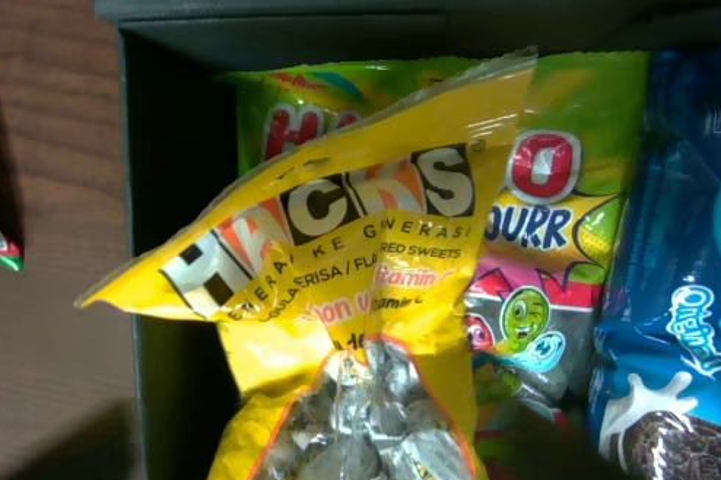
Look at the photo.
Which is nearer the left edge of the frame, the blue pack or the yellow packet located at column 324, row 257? The yellow packet
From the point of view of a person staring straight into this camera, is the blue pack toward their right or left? Left
